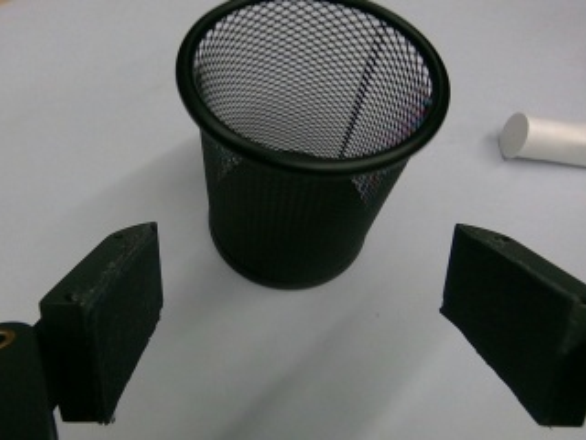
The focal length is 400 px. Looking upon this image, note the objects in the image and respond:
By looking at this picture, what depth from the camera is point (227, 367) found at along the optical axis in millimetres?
178

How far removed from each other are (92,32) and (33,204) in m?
0.16

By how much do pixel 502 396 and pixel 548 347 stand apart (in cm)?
13.4

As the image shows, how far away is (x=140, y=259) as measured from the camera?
8.2 cm

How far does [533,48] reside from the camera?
320 millimetres

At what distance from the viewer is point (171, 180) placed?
0.748 feet

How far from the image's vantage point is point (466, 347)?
0.632ft

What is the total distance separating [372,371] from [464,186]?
0.414ft

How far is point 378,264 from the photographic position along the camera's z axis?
21.1cm

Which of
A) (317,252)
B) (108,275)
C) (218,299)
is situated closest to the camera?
(108,275)

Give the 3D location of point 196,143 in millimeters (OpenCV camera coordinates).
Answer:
(-60, -47, 244)

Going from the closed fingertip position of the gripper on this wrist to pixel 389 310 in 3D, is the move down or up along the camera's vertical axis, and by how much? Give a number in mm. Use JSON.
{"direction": "down", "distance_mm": 37}

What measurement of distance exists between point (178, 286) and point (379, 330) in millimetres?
100

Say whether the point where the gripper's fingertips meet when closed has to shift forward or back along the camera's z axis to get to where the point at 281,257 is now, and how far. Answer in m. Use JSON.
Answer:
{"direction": "forward", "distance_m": 0.058}

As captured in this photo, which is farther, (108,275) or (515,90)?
(515,90)

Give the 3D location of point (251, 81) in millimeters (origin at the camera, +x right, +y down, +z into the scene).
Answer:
(-19, -62, 178)

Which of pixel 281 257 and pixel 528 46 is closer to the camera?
pixel 281 257

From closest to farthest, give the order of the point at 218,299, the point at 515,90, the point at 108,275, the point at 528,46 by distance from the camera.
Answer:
the point at 108,275, the point at 218,299, the point at 515,90, the point at 528,46

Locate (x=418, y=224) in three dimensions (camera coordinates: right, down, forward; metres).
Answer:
(0.070, 0.003, 0.226)

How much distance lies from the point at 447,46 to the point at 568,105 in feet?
0.31

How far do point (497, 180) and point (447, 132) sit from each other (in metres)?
0.04

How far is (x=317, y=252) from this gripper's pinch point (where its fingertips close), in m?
0.06

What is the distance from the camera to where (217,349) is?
181mm

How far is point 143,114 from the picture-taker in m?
0.25

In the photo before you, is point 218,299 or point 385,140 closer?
point 385,140

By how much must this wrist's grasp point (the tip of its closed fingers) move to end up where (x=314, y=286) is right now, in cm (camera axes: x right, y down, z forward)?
(0.8, 2.6, 8.7)

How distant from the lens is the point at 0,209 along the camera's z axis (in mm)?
208
